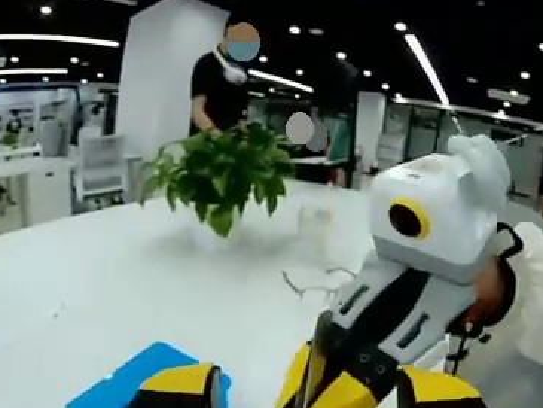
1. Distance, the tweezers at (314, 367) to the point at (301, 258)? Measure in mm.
Approximately 629 mm.
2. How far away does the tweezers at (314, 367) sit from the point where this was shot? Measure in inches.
About 6.3 in from the camera.
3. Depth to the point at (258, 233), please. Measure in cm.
Close to 95.1 cm.
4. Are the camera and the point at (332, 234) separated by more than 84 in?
no
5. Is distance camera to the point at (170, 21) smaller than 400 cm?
yes
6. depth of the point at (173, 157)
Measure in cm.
The point at (173, 157) sits about 75.7 cm away.
